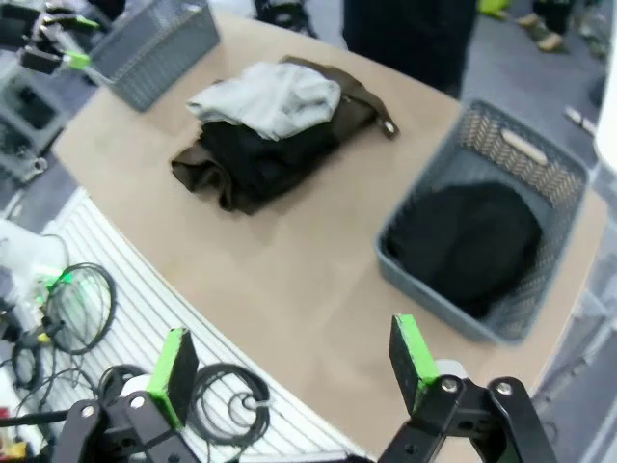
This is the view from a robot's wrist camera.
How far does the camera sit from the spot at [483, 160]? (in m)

Estimated at 0.554 m.

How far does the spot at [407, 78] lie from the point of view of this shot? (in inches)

Around 25.3 in.

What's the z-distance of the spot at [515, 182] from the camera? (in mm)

It's 532 mm away.

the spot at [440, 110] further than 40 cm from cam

yes

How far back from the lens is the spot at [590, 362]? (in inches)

About 44.0 in.

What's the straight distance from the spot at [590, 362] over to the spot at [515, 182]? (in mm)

Around 1246 mm.

